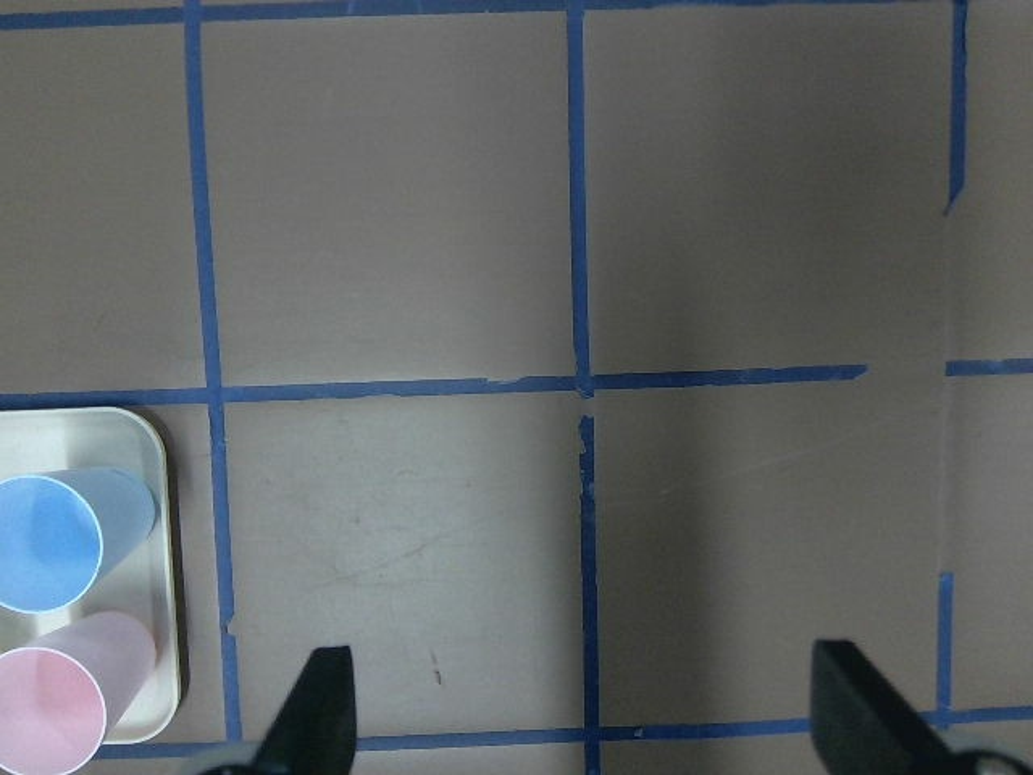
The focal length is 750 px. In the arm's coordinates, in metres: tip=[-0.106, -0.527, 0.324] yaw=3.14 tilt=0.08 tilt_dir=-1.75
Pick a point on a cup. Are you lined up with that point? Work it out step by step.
Cup: pixel (73, 523)
Going straight down, the gripper lands at: (537, 459)
Gap right in the picture ≈ -0.295 m
Gap up in the picture ≈ -0.032 m
Picture right, in the arm's axes = (cos(yaw), sin(yaw)) = (cos(3.14), sin(3.14)) = (-1.000, 0.002)
Picture up, in the arm's axes = (-sin(yaw), cos(yaw)) = (-0.002, -1.000)
Move = gap right · picture right + gap up · picture up = -0.295 · (-1.000, 0.002) + (-0.032) · (-0.002, -1.000) = (0.295, 0.031) m
New position = tip + move = (-0.106, -0.527) + (0.295, 0.031) = (0.189, -0.496) m
Distance to move = √(0.295² + 0.031²) = 0.297 m
Lined up (within 0.02 m)? 0.297 ≥ 0.02, so no
